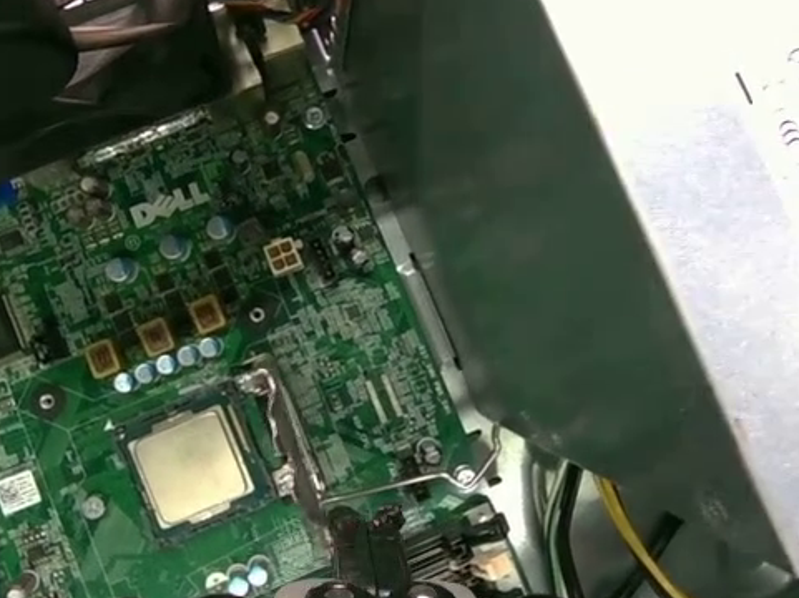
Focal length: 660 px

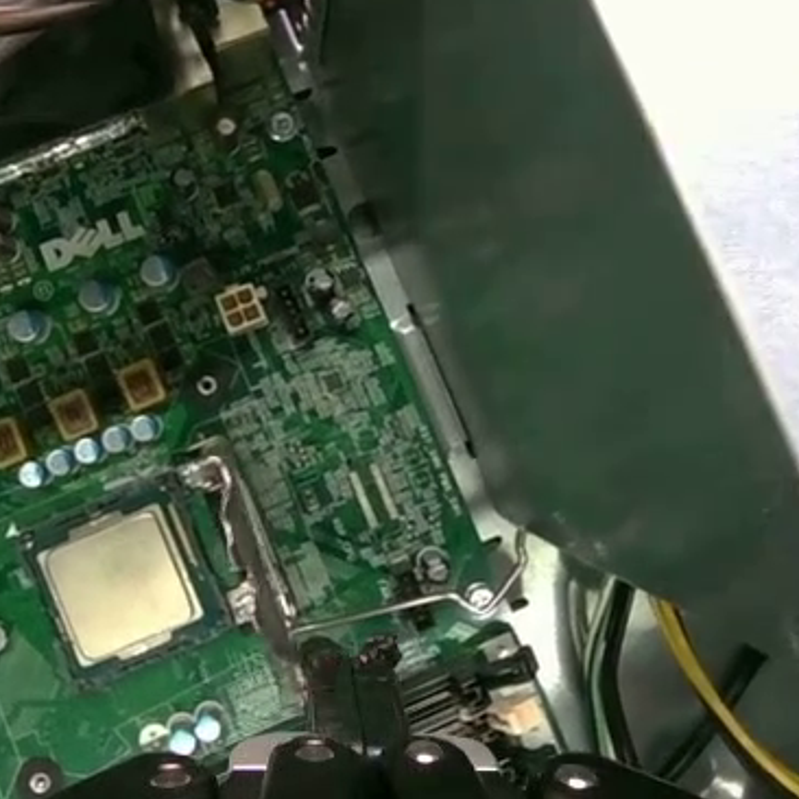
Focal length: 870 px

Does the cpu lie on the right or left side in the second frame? left
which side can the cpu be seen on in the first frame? left
